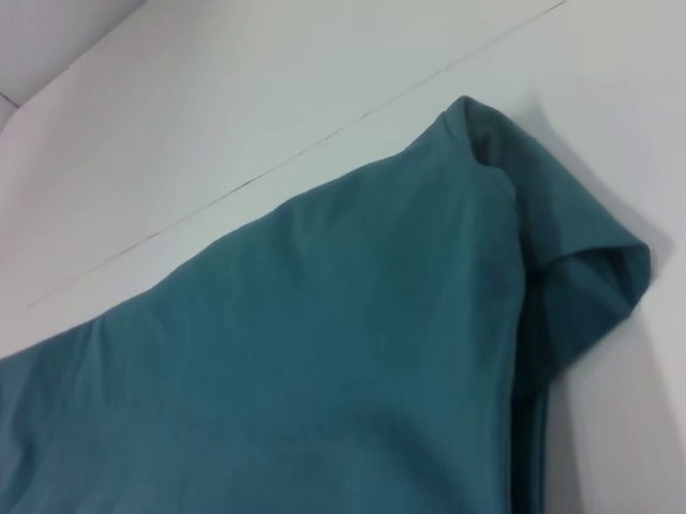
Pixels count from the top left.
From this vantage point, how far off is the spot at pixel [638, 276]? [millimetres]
It's roughly 262 mm from the lens.
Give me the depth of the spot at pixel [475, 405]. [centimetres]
Maybe 25.8 cm.
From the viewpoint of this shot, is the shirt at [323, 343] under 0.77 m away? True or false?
True.
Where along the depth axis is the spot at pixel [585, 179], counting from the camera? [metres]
0.301 m or so.
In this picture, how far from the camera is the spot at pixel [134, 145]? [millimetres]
Depth: 708 mm.
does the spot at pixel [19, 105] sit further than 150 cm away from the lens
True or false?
False.
